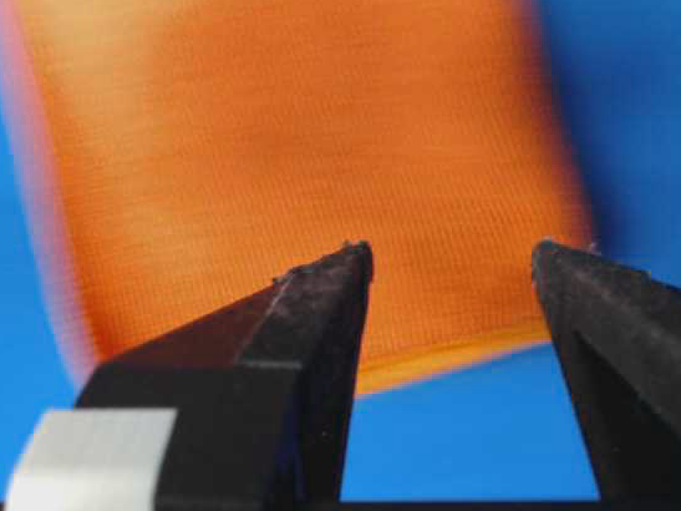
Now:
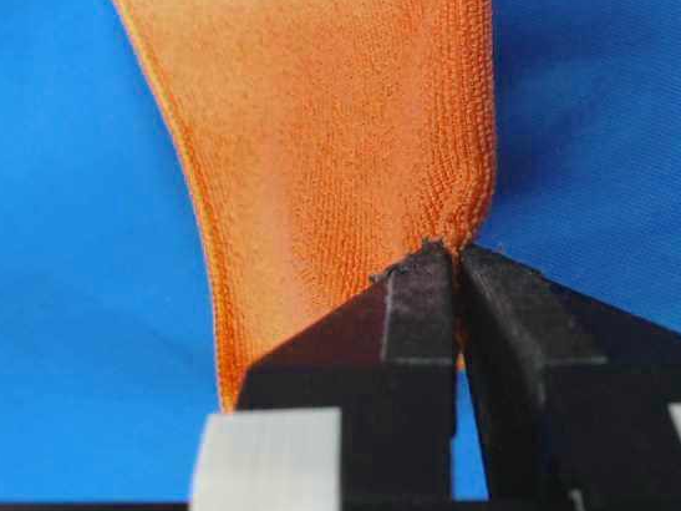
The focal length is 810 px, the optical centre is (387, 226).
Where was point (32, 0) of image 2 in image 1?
out of view
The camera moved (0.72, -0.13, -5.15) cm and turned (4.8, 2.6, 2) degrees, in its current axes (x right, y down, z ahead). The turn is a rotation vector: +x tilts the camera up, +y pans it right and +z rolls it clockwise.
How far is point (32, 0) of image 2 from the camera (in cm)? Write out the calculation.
Same point in image 1: out of view, so can't triangulate
Depth ≈ 29.2 cm
